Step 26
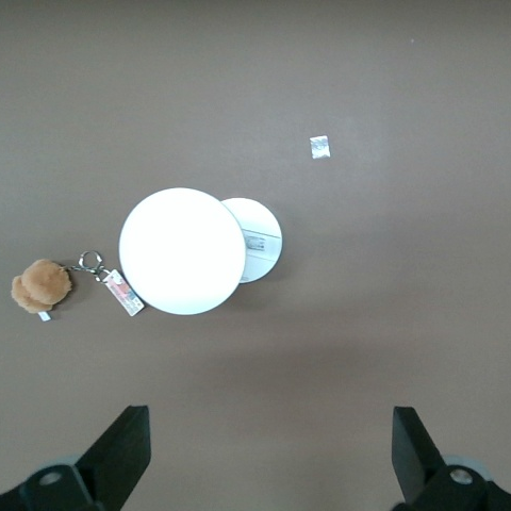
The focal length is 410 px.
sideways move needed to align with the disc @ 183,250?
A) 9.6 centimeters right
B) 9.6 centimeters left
B)
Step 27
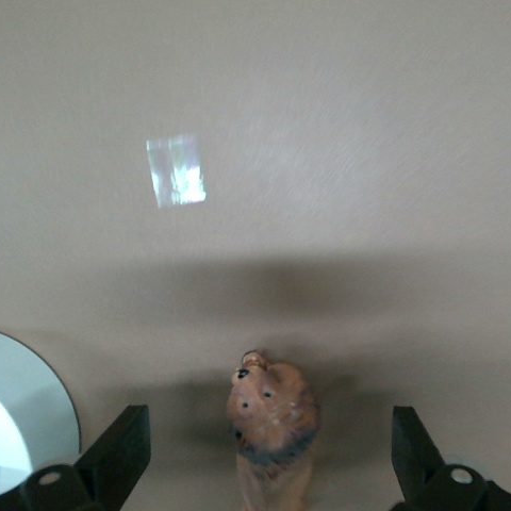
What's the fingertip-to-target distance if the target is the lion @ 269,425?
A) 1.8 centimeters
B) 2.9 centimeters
B)
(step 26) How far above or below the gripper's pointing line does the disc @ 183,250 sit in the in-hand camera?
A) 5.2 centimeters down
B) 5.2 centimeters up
B)
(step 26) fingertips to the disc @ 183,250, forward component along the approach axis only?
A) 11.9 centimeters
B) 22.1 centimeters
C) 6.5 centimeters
B)
